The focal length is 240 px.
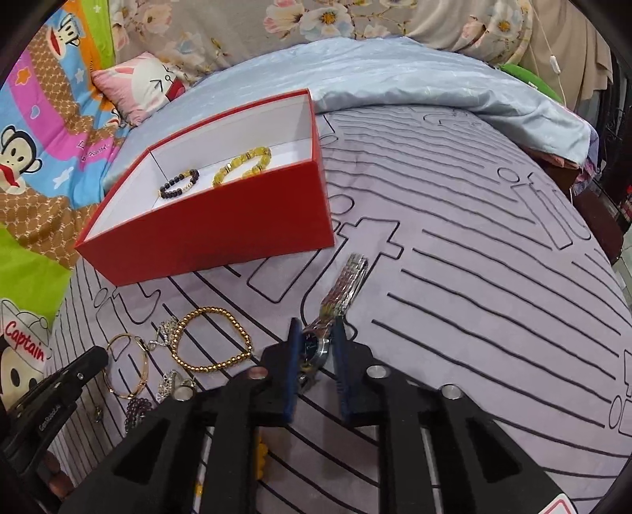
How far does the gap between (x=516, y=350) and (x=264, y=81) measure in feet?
2.06

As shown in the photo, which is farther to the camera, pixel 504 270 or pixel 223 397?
pixel 504 270

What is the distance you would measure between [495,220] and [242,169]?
0.26 meters

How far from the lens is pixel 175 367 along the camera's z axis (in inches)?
5.36

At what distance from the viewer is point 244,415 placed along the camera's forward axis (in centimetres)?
5.7

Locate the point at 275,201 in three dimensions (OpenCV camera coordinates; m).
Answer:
(-0.023, -0.035, 0.130)

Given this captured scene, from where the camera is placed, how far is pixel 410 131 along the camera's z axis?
9.66 inches

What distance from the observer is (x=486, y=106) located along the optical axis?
27.8 centimetres

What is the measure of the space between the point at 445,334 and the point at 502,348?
3.8 centimetres

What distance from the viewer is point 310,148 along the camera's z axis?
0.26 m

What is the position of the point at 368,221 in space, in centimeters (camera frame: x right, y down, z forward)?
(3.7, -3.2, 17.4)

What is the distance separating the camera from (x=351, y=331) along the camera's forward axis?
13.2cm

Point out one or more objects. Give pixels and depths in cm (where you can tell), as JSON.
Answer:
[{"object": "red box", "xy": [221, 241], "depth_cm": 15.2}, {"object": "gold bead bracelet", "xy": [213, 339]}, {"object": "silver watch", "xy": [343, 288], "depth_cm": 14.4}, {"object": "yellow bead bracelet", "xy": [243, 166]}, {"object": "pale blue quilt", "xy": [415, 79], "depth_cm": 31.3}]

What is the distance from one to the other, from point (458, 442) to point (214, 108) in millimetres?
534

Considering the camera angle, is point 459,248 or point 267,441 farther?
point 459,248

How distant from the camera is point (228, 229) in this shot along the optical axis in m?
0.14

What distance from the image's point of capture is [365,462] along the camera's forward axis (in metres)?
0.09

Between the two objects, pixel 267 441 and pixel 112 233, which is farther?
pixel 112 233
